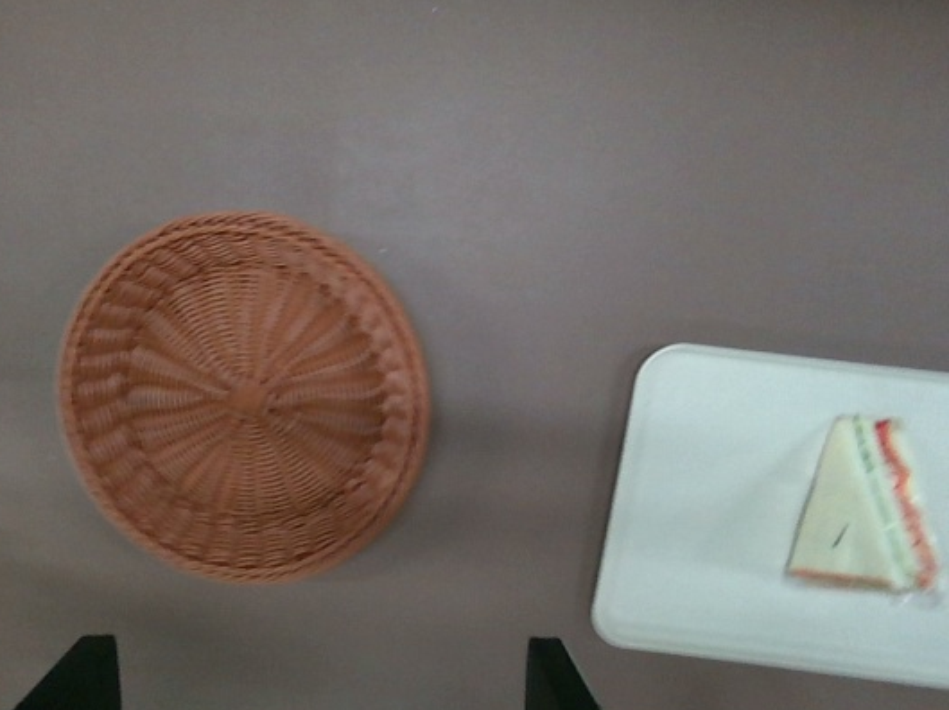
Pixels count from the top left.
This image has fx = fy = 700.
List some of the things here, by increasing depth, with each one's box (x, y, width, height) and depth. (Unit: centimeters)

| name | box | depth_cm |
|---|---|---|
| white tray | [592, 344, 357, 344] | 57.4 |
| brown wicker basket | [59, 213, 370, 370] | 58.3 |

